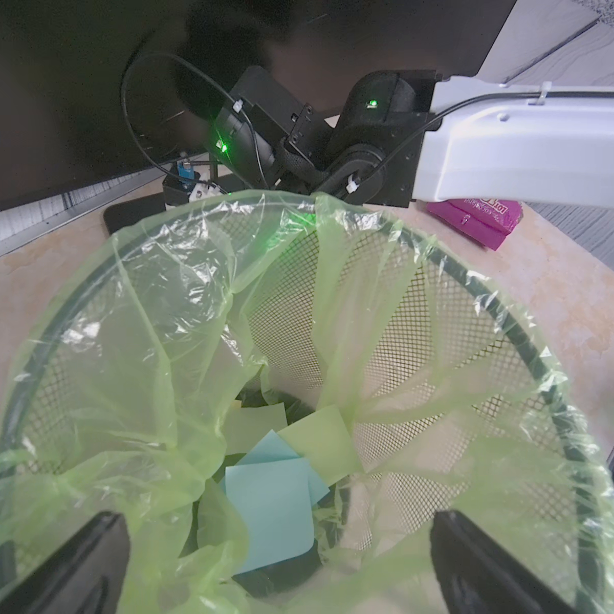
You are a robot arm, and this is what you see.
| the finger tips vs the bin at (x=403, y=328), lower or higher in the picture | lower |
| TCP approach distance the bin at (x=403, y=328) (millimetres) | 117 |
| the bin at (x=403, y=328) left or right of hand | right |
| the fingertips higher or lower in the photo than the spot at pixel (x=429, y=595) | higher |
